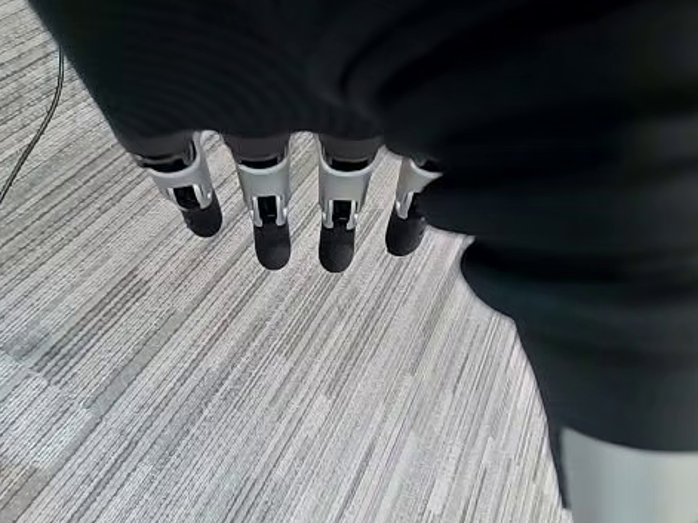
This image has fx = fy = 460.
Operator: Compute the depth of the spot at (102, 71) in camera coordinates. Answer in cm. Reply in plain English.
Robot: The spot at (102, 71) appears at a camera distance of 7.1 centimetres.
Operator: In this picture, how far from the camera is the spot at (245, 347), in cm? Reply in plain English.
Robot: The spot at (245, 347) is at a depth of 68.6 centimetres.
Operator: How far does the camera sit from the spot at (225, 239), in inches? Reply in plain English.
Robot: In this image, the depth of the spot at (225, 239) is roughly 28.6 inches.
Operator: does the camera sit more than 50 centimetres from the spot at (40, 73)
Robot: yes
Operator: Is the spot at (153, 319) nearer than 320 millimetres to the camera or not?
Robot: no
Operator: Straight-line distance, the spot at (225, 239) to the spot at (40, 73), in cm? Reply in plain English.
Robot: Taking depth into account, the spot at (225, 239) and the spot at (40, 73) are 32.3 centimetres apart.
